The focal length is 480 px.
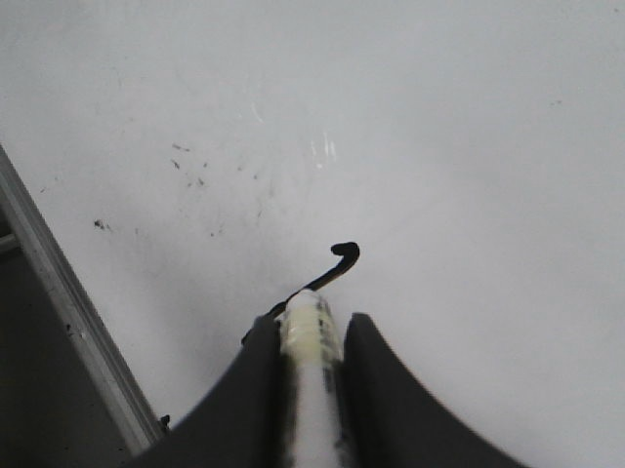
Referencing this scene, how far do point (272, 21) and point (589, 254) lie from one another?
153 millimetres

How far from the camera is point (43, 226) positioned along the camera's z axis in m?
0.262

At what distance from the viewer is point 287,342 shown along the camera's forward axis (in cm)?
9.6

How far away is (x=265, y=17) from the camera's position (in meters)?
0.210

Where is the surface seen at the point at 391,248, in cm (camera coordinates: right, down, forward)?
(2.7, 0.9, 17.4)

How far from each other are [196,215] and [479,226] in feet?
0.401

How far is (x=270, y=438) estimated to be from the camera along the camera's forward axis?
7.8 centimetres

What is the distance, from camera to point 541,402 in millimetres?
148

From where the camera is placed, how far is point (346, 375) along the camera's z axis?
0.095 m

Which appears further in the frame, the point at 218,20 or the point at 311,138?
the point at 218,20

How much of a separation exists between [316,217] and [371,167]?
29 millimetres

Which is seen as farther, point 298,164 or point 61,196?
point 61,196

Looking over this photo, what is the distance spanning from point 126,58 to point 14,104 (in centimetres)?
9.3

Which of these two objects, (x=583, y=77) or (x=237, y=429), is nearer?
(x=237, y=429)

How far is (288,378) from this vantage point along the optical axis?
0.086m

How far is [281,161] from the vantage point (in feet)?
0.653

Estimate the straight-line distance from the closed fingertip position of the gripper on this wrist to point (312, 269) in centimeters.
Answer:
7.2

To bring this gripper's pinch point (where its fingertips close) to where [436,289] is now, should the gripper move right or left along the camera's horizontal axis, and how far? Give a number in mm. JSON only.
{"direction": "right", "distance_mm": 41}

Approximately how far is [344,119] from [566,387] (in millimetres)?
119

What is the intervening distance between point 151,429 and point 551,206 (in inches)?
7.36

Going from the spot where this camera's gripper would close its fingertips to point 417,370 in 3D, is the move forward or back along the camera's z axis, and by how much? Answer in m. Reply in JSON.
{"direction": "forward", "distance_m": 0.048}

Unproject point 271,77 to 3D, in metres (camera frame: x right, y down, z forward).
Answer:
(-0.019, -0.063, 0.205)

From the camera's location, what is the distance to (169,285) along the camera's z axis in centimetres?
21.9

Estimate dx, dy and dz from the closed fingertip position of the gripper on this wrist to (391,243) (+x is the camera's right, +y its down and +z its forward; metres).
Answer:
(0.027, -0.025, 0.057)

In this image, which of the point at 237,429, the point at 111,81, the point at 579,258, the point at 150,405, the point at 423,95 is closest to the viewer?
the point at 237,429

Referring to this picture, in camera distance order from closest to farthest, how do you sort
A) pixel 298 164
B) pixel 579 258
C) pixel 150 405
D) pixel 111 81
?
pixel 579 258 < pixel 298 164 < pixel 150 405 < pixel 111 81

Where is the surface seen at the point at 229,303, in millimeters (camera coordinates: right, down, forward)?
(-37, 34, 204)
